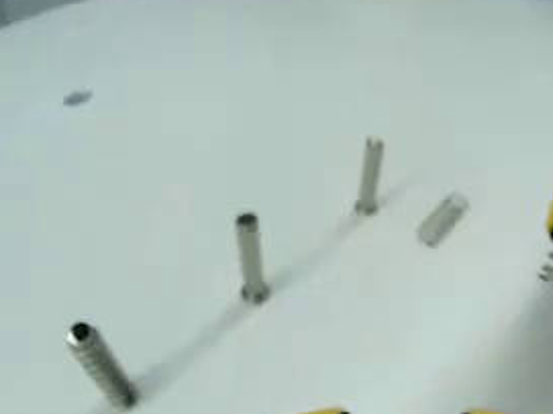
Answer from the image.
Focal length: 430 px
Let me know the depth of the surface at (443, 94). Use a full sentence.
Along the camera's viewing axis, the surface at (443, 94) is 460 millimetres out.
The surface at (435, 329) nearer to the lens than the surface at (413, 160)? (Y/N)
Y.
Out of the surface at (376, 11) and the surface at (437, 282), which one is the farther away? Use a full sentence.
Depth comparison of the surface at (376, 11) and the surface at (437, 282): the farther is the surface at (376, 11).
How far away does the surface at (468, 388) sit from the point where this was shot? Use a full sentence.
The camera sees the surface at (468, 388) at a depth of 193 millimetres.
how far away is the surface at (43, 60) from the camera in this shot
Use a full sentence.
From the viewpoint of this photo, the surface at (43, 60) is 571 millimetres away.
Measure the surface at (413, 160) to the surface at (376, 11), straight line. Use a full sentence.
A string stretched from the surface at (413, 160) to the surface at (376, 11) would measure 517 millimetres.
